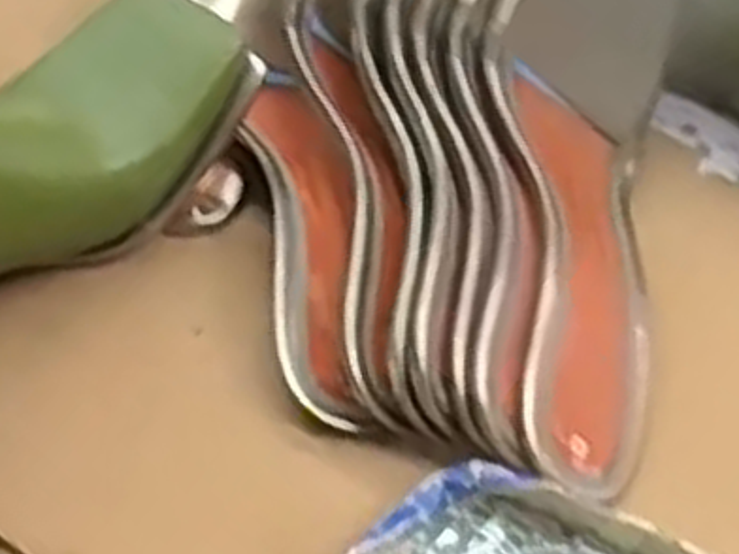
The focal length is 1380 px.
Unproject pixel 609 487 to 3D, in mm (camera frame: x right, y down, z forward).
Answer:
(73, 64, 446)

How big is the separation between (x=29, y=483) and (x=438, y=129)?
0.608 ft

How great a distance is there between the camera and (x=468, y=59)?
503 millimetres

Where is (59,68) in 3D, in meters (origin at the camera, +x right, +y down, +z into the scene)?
(-0.116, -0.078, 0.505)

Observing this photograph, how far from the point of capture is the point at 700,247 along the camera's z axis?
51.3 cm

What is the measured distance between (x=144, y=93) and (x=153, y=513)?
0.151 m

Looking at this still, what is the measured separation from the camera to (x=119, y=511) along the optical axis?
0.434m

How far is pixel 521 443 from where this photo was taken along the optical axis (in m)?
0.434

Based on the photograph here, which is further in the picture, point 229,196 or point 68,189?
point 229,196

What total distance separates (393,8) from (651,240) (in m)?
0.124

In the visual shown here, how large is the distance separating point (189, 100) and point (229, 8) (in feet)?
0.278

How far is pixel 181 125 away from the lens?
481 mm

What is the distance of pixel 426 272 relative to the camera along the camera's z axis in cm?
45.3

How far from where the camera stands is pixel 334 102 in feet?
1.661

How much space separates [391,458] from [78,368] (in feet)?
0.367

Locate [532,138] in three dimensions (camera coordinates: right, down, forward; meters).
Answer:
(0.058, -0.050, 0.506)

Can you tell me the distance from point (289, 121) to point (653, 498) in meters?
0.187

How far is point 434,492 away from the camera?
425mm

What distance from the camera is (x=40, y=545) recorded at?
0.422 m
